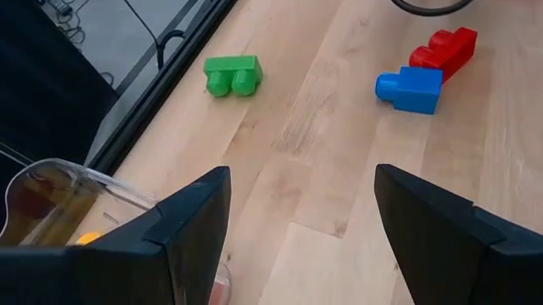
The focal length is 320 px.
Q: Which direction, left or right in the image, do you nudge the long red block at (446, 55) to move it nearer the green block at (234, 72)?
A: left
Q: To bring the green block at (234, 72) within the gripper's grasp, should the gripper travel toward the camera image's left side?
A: yes
